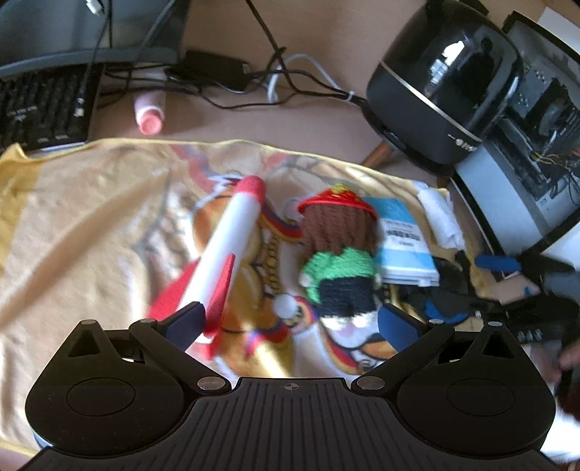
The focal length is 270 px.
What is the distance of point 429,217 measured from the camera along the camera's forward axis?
14.25 inches

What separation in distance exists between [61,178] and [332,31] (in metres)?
0.455

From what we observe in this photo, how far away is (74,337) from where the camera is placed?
0.068 metres

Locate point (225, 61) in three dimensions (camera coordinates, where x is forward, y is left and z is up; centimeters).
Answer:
(35.9, 10.3, 28.5)

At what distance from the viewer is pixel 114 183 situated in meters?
0.224

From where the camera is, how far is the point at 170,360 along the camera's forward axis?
68 mm

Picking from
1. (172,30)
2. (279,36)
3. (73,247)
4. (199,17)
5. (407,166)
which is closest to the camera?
(73,247)

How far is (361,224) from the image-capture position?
0.226 meters

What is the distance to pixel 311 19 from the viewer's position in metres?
0.337

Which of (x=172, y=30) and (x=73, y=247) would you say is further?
(x=172, y=30)

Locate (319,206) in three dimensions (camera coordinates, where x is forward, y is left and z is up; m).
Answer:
(0.234, -0.026, 0.028)

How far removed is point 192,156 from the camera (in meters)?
0.275

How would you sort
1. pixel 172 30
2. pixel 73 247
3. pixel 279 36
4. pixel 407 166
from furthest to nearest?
pixel 407 166 > pixel 279 36 > pixel 172 30 > pixel 73 247

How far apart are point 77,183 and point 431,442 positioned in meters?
0.310

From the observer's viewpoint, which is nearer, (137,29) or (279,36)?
(137,29)

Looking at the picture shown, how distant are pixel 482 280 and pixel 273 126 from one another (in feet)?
1.320

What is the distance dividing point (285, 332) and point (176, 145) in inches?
9.03

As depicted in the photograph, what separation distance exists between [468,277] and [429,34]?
337 millimetres

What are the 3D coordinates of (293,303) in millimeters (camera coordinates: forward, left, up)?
(227, -3, -54)

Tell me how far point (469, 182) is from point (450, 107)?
0.220m

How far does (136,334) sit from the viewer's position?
7.8 cm

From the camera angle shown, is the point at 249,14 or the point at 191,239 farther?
the point at 249,14

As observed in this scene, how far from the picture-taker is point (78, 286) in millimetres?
165
